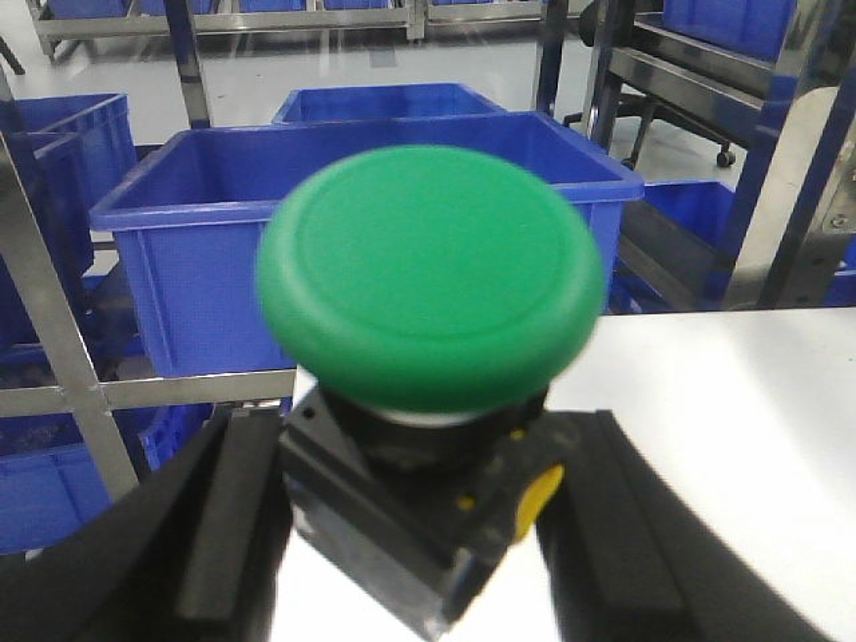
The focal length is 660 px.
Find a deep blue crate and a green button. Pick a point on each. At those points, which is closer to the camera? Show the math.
Deep blue crate: pixel (438, 99), depth ~ 123.7 cm
Green button: pixel (432, 280), depth ~ 8.2 cm
Compare the depths: 8.2 < 123.7
Answer: green button
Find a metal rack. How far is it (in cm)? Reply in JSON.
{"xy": [789, 110], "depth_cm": 53.8}
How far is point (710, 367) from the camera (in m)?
0.556
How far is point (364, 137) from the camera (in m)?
0.857
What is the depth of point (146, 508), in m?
0.084
